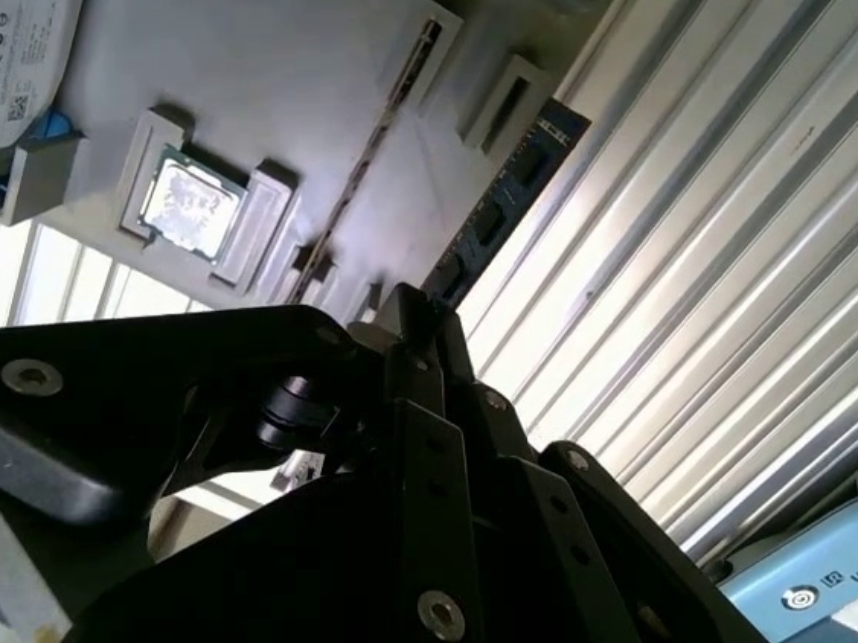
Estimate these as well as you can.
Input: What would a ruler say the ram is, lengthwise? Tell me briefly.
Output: Approximately 5.3cm.
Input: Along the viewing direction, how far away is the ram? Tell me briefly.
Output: The ram sits about 14.0cm away.
